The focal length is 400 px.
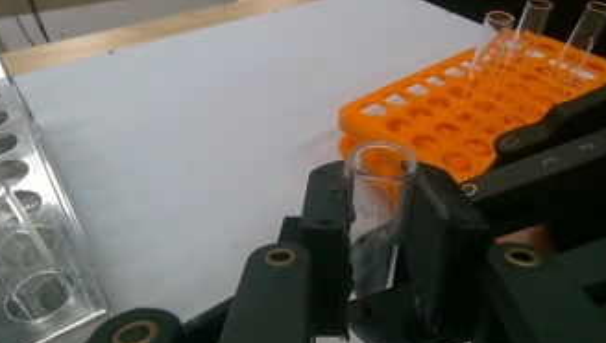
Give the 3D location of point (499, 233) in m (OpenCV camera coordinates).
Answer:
(0.064, 0.020, 0.124)

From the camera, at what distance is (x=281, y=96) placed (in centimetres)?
36.6

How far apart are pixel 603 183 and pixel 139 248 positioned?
22.7cm

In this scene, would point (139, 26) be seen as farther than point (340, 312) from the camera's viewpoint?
Yes

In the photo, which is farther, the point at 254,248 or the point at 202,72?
the point at 202,72

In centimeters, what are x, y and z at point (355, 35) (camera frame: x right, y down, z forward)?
(6.2, -15.7, 46.8)

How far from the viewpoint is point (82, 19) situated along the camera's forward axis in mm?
2021

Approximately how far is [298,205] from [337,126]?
0.096 metres

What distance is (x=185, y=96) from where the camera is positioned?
36.2 centimetres

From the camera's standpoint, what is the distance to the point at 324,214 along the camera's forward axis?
0.276 feet

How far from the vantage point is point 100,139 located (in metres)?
0.315

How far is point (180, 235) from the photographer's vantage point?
24.7 cm

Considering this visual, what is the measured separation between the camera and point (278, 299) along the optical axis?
0.062 metres

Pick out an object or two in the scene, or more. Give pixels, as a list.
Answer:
- clear glass test tube [381,211]

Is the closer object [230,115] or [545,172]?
[545,172]

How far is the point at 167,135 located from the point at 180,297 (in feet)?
0.483

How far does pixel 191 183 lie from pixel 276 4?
1.271ft

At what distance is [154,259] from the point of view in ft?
0.766
